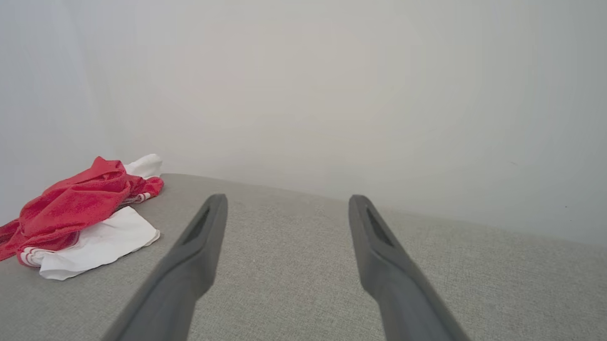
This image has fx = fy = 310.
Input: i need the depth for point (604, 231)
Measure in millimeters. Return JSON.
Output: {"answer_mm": 499}
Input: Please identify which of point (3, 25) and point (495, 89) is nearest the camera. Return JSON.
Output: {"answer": "point (495, 89)"}
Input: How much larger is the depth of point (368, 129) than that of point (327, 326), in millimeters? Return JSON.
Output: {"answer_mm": 320}
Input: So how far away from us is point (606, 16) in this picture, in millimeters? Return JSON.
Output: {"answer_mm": 391}
